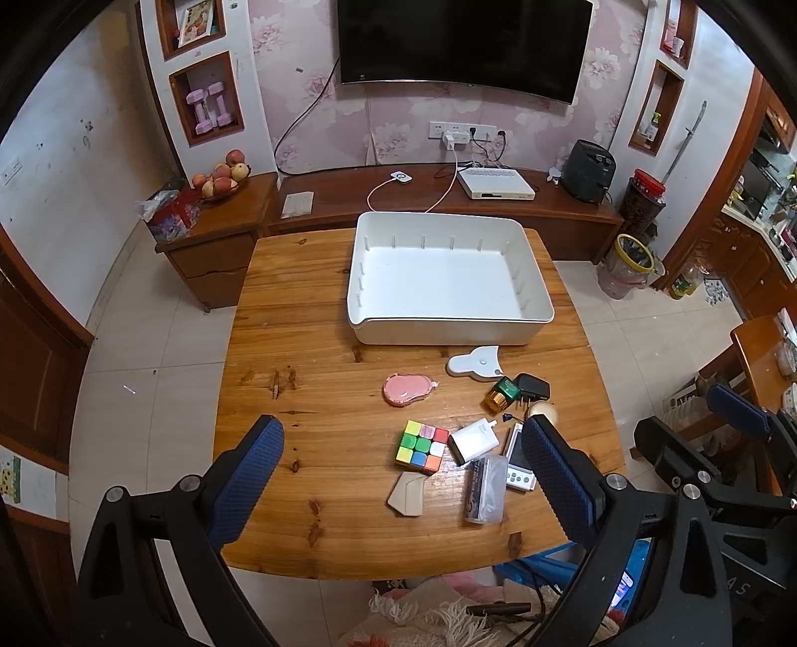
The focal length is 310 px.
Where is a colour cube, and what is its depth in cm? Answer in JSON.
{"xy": [422, 446], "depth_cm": 35.0}
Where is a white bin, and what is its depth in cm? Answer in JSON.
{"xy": [430, 279], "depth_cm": 55.7}
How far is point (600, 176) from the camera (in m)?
1.11
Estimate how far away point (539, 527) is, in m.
0.33
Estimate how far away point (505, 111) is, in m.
1.10
